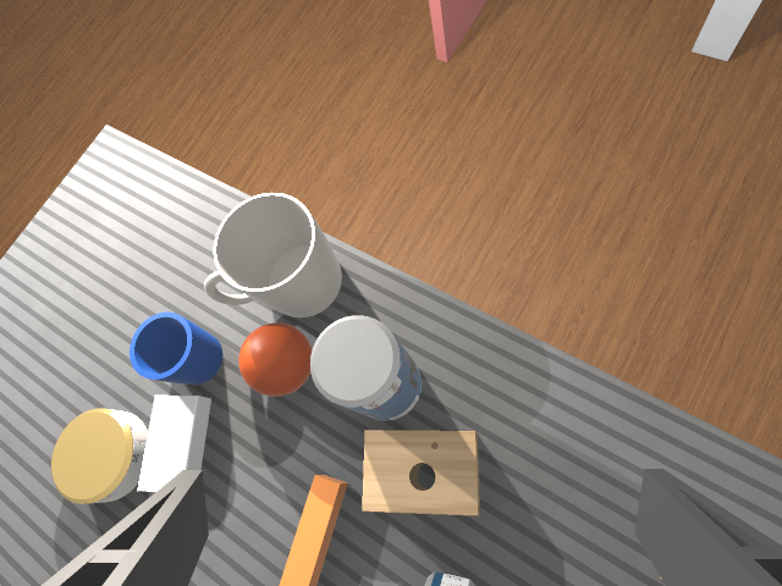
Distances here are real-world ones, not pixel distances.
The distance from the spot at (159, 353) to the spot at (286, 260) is 15.3 cm.
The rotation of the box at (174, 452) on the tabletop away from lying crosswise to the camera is 88°.
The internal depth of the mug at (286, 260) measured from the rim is 9.5 cm.
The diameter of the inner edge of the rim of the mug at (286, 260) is 8.6 cm.
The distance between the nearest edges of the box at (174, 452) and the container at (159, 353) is 1.1 cm.
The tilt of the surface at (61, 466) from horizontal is 0°.
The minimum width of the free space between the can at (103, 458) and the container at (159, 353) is 5.0 cm.
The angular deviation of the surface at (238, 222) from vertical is 1°.
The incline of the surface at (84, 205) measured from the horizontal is 0°.
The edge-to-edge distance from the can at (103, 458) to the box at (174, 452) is 0.7 cm.
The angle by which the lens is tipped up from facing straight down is 22°.
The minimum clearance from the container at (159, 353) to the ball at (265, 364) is 3.7 cm.
